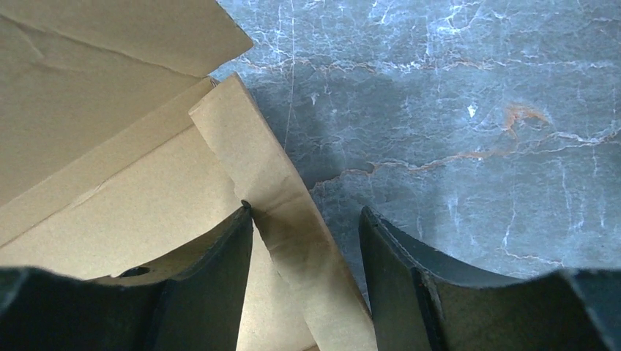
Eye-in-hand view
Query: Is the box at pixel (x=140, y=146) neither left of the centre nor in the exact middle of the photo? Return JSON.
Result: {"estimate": "no"}
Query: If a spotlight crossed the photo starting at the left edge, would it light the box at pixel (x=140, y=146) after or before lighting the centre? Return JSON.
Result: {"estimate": "before"}
